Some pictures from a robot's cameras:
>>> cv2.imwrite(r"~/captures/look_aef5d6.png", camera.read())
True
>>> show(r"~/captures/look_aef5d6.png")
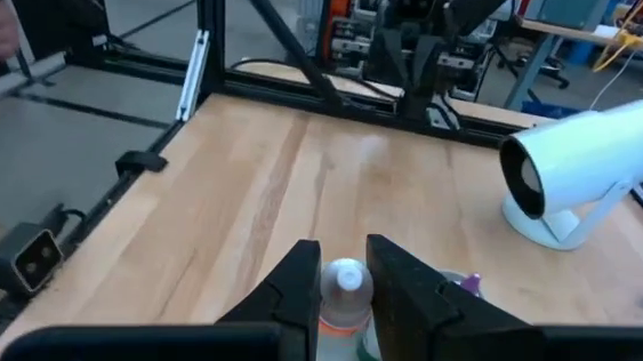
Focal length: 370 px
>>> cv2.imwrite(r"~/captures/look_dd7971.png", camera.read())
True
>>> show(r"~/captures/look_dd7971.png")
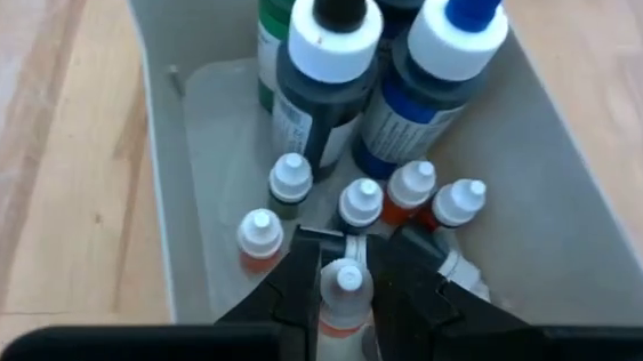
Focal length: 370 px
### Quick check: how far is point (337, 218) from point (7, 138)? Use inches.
6.7 inches

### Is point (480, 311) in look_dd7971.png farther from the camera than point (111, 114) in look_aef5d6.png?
no

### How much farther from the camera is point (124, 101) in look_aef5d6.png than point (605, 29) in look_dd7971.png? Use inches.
71.5 inches

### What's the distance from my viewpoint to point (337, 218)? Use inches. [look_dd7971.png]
6.6 inches

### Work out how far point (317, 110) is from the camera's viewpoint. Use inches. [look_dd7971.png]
4.9 inches

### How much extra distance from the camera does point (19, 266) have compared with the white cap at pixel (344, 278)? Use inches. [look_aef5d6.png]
7.7 inches

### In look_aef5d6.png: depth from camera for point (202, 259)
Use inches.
14.7 inches

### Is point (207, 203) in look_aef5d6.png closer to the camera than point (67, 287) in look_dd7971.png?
no

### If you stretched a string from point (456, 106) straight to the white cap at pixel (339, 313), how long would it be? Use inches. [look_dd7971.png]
3.2 inches

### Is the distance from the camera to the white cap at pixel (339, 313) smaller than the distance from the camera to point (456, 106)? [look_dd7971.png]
yes

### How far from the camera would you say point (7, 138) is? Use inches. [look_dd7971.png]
7.0 inches

